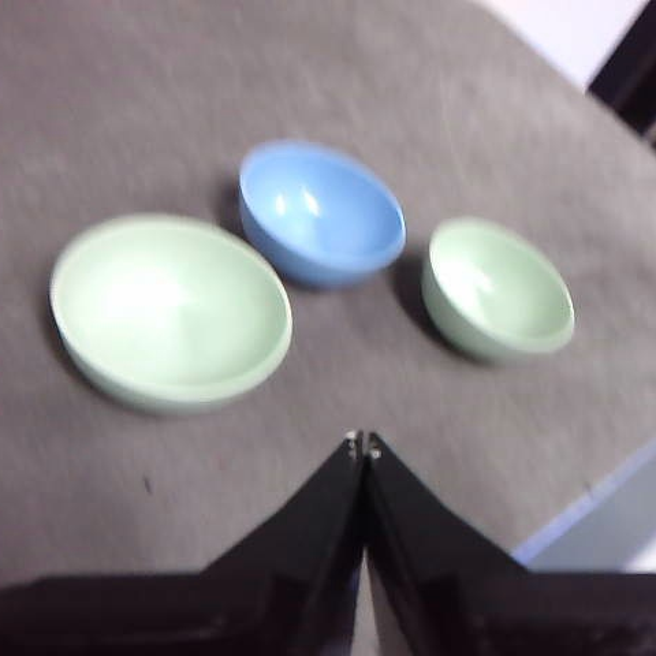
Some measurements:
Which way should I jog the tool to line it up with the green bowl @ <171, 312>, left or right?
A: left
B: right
A
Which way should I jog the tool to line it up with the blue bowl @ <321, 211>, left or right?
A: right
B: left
B
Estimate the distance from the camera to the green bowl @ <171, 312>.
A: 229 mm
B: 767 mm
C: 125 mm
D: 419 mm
D
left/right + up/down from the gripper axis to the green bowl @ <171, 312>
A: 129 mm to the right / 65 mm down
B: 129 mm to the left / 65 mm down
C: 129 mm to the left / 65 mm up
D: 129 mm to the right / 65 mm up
B
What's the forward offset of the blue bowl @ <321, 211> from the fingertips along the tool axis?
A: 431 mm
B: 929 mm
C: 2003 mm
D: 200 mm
A
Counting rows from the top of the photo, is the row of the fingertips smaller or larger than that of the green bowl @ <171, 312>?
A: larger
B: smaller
A
